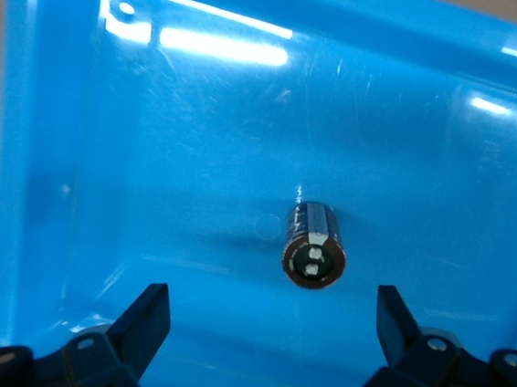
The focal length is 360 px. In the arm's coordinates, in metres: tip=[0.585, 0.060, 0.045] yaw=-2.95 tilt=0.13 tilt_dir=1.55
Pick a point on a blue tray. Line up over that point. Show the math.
Blue tray: pixel (194, 90)
Going straight down, the gripper lands at: (280, 258)
Gap right in the image ~ -0.043 m
Gap up in the image ~ 0.099 m
Image right, in the arm's axes = (cos(yaw), sin(yaw)) = (cos(-2.95), sin(-2.95)) = (-0.982, -0.190)
Image up, in the arm's axes = (-sin(yaw), cos(yaw)) = (0.190, -0.982)
Move = gap right * image right + gap up * image up = -0.043 * (-0.982, -0.190) + 0.099 * (0.190, -0.982) = (0.061, -0.089) m
Goal = tip + move = (0.585, 0.060) + (0.061, -0.089) = (0.646, -0.029) m
Length of the move = sqrt(0.061**2 + (-0.089)**2) = 0.108 m
Lined up already (within 0.02 m)? 0.108 >= 0.02, so no
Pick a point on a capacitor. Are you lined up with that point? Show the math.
Capacitor: pixel (313, 259)
Going straight down, the gripper lands at: (280, 258)
Gap right in the image ~ 0.019 m
Gap up in the image ~ 0.019 m
Image right, in the arm's axes = (cos(yaw), sin(yaw)) = (cos(-2.95), sin(-2.95)) = (-0.982, -0.190)
Image up, in the arm's axes = (-sin(yaw), cos(yaw)) = (0.190, -0.982)
Move = gap right * image right + gap up * image up = 0.019 * (-0.982, -0.190) + 0.019 * (0.190, -0.982) = (-0.015, -0.022) m
Goal = tip + move = (0.585, 0.060) + (-0.015, -0.022) = (0.570, 0.038) m
Length of the move = sqrt((-0.015)**2 + (-0.022)**2) = 0.027 m
Lined up (within 0.02 m)? 0.027 >= 0.02, so no
